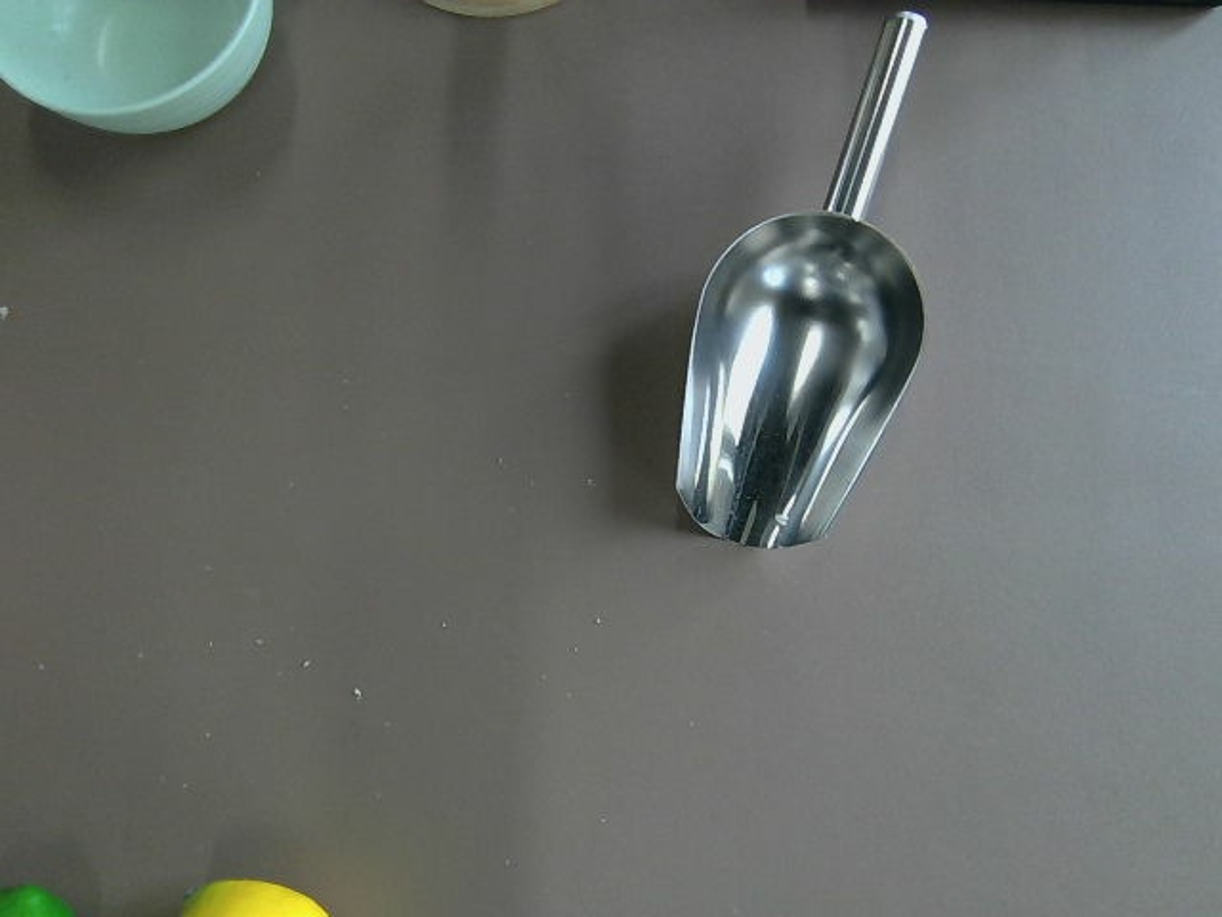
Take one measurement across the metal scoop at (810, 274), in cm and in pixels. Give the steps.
Physical size ≈ 8.4 cm
Endpoints: (722, 257), (919, 296)
Size in pixels = √((919 − 722)² + (296 − 257)²) = 201 px
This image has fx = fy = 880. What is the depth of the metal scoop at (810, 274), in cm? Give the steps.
Depth = focal length × physical size ÷ size in pixels = 880 × 8.4 ÷ 201 = 36.8 cm
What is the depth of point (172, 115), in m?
0.397
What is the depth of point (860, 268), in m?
0.382
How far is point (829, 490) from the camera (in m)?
0.384
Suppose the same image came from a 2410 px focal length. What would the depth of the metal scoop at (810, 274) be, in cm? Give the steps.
Depth = focal length × physical size ÷ size in pixels = 2410 × 8.4 ÷ 201 = 100.7 cm
